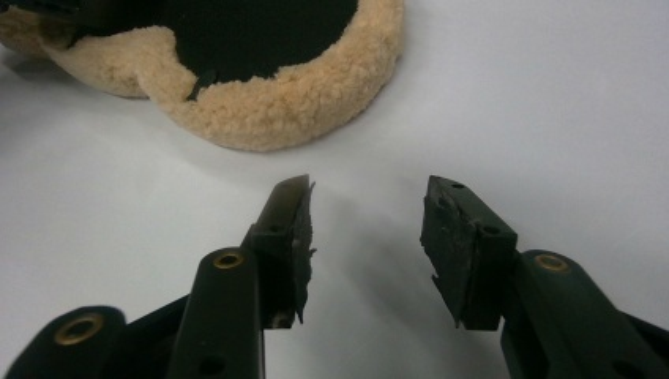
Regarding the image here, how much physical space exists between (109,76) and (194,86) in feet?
0.185

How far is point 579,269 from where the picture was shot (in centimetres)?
6.4

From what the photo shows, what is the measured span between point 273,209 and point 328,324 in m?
0.057

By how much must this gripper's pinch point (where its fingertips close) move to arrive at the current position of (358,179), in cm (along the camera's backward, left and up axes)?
(-3.1, -0.2, 1.1)

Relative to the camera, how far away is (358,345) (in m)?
0.114

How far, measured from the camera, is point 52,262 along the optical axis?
15.0 cm

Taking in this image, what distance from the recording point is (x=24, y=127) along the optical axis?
197 mm

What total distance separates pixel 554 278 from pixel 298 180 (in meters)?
0.064

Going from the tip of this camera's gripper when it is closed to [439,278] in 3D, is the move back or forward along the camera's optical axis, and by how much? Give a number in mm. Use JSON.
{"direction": "back", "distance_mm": 24}

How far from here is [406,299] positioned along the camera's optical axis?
11.9 centimetres

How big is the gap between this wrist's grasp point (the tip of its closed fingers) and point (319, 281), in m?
0.034

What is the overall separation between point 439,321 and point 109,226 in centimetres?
14.5

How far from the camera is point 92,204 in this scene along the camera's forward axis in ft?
0.531

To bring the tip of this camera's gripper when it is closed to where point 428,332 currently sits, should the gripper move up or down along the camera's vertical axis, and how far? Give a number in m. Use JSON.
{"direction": "down", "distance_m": 0.041}

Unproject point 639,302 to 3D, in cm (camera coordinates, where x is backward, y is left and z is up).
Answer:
(-10.6, -9.6, -3.5)

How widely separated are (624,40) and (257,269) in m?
0.189

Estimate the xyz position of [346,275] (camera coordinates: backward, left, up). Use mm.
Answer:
(-126, -5, -32)

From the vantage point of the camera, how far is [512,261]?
0.070 m

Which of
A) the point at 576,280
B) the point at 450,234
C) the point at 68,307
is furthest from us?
the point at 68,307

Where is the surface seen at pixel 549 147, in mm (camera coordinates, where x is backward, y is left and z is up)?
(-136, -86, 16)

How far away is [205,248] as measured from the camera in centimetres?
14.0

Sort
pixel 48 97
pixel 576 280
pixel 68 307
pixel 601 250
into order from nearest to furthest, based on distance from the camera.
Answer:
1. pixel 576 280
2. pixel 601 250
3. pixel 68 307
4. pixel 48 97

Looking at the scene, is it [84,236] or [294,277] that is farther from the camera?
[84,236]

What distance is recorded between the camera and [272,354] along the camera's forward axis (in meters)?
0.117

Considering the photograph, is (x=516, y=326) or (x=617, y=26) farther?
(x=617, y=26)

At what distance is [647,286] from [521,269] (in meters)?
0.078

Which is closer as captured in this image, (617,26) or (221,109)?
(221,109)
